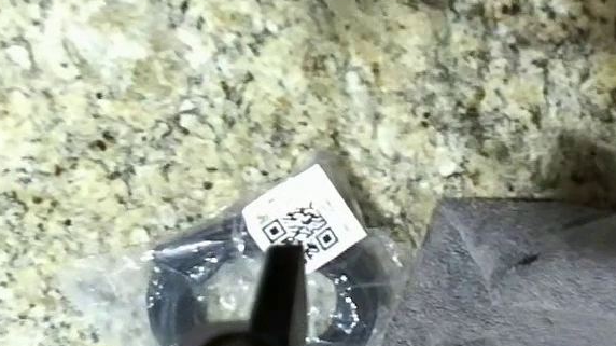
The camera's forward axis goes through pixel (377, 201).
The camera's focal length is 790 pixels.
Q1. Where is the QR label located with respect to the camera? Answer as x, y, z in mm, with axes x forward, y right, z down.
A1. (417, -40, 8)

